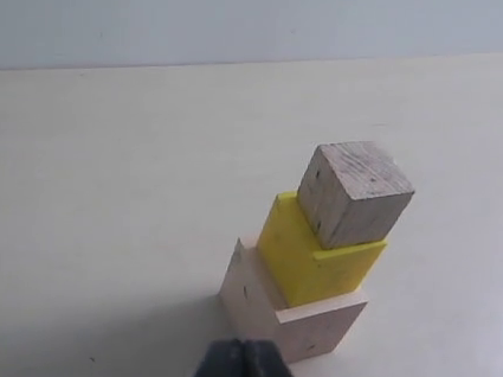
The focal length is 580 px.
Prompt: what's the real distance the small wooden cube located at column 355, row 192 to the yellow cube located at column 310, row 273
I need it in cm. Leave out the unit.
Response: 7.1

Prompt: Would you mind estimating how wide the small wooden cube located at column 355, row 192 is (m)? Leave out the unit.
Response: 0.074

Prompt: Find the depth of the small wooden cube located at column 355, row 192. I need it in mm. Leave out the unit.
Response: 353

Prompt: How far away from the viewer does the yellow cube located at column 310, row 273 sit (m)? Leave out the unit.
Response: 0.396

